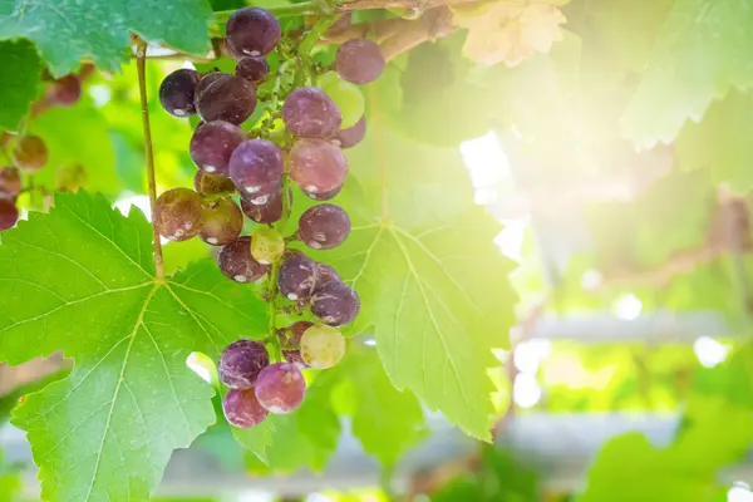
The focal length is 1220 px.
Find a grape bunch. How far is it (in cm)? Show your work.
Position in the image: (256, 188)
Endpoints: (267, 11), (275, 411)
Span in the image = √((275 - 267)² + (411 - 11)²) = 400 px
Actual span ≈ 14.5 cm
Distance = focal length · actual span / span in the image = 1220 · 14.5 / 400 = 44.2 cm
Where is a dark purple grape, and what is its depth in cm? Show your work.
Position in the image: (257, 171)
Endpoints: (254, 139), (261, 205)
Span in the image = √((261 - 254)² + (205 - 139)²) = 66 px
Actual span ≈ 2.2 cm
Distance = focal length · actual span / span in the image = 1220 · 2.2 / 66 = 40.7 cm
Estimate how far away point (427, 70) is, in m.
0.59
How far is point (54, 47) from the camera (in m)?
0.41
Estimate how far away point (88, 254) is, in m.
0.49
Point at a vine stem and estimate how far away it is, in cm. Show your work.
Position in the image: (148, 151)
Endpoints: (141, 40), (161, 279)
Span in the image = √((161 - 141)² + (279 - 40)²) = 240 px
Actual span ≈ 9.5 cm
Distance = focal length · actual span / span in the image = 1220 · 9.5 / 240 = 48.3 cm
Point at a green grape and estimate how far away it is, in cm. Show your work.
Position in the image: (343, 97)
Endpoints: (325, 73), (359, 119)
Span in the image = √((359 - 325)² + (119 - 73)²) = 57 px
Actual span ≈ 2.2 cm
Distance = focal length · actual span / span in the image = 1220 · 2.2 / 57 = 47.1 cm
